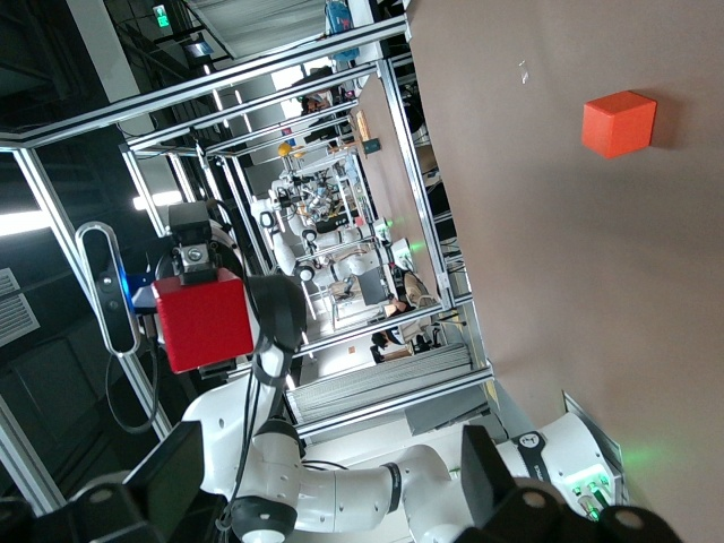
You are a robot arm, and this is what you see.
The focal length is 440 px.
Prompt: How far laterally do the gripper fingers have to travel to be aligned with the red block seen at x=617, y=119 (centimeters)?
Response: right 26.7

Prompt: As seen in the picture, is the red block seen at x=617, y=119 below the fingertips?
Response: no

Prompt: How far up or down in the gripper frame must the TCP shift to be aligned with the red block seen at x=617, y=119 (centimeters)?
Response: up 18.2

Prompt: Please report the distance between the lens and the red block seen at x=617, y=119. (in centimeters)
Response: 43.5

